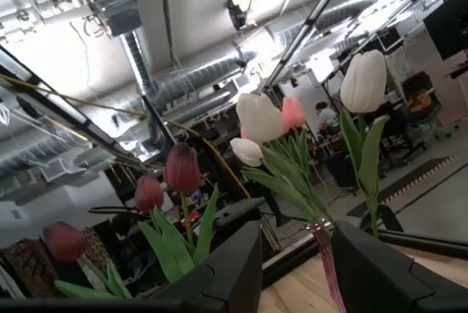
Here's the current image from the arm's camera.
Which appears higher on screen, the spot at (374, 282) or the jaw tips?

the jaw tips

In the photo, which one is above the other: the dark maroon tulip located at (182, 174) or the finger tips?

the dark maroon tulip located at (182, 174)

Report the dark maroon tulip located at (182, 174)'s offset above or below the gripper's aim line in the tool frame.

4.4 cm down

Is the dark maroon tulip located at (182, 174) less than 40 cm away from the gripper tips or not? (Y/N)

Y

